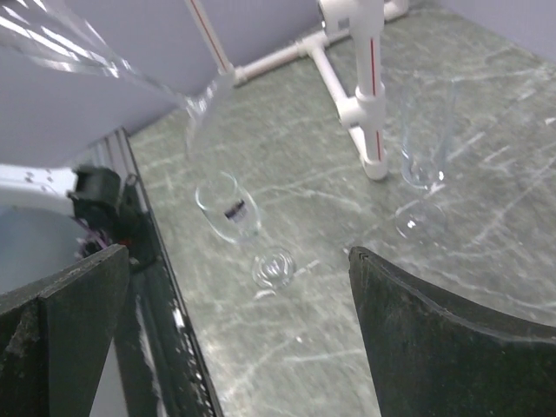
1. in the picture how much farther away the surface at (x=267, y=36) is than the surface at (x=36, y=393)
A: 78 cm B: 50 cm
A
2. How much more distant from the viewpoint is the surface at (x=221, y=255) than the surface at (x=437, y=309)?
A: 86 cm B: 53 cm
B
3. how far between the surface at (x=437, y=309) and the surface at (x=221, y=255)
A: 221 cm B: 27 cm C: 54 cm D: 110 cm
C
